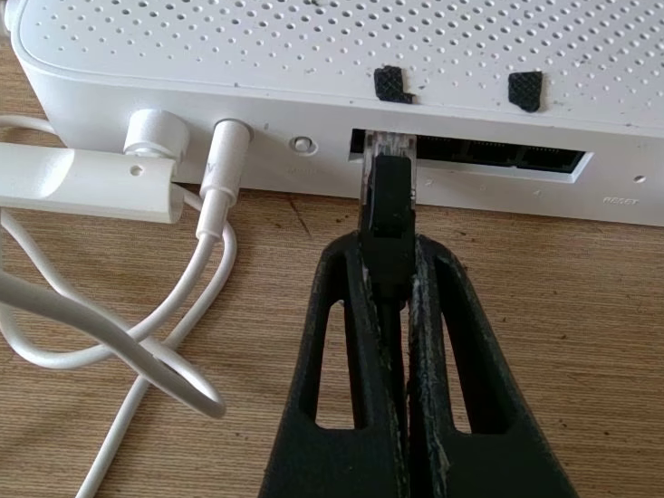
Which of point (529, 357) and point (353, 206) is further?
point (353, 206)

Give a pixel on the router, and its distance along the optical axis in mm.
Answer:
(435, 44), 143 mm

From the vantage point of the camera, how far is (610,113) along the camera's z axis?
0.137m

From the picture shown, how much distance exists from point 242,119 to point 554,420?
10.2 cm

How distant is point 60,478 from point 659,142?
153mm

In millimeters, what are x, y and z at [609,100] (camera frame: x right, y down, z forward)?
(65, -35, 139)

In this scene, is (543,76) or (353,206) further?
(353,206)

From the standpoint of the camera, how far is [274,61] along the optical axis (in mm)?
138

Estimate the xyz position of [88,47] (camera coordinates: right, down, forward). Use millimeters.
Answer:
(-56, -46, 137)

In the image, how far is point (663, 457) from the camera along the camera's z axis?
0.130 meters

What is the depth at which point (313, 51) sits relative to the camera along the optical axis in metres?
0.140

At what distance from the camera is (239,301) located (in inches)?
5.73

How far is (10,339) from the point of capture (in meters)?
0.131

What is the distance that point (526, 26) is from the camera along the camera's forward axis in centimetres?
14.8

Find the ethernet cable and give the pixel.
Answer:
[387,207]

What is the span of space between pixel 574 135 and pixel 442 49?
37 millimetres

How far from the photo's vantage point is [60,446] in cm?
12.5
